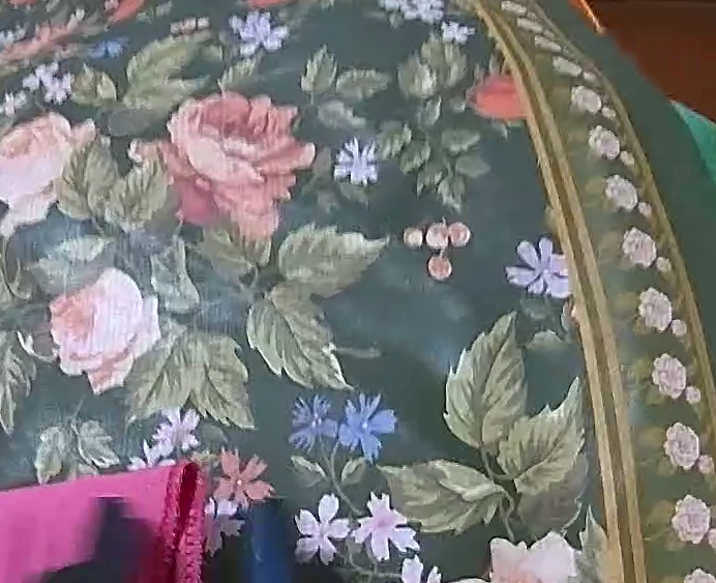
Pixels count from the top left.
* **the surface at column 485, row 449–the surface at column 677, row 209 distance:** 0.10 m
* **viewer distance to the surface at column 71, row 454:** 0.15 m
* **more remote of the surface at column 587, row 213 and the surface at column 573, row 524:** the surface at column 587, row 213
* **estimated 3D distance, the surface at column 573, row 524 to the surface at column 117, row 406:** 0.12 m
